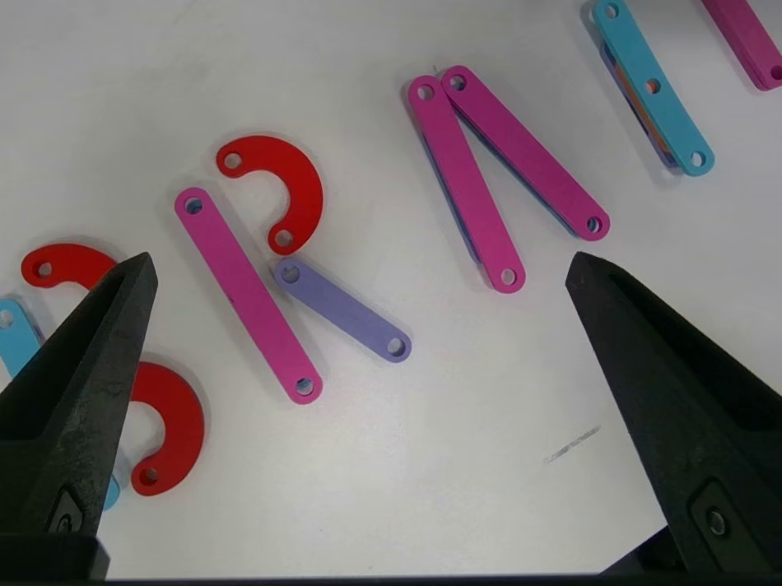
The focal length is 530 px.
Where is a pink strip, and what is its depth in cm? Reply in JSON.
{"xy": [236, 276], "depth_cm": 28.3}
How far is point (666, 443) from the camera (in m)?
0.09
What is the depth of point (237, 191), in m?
0.29
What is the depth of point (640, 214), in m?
0.32
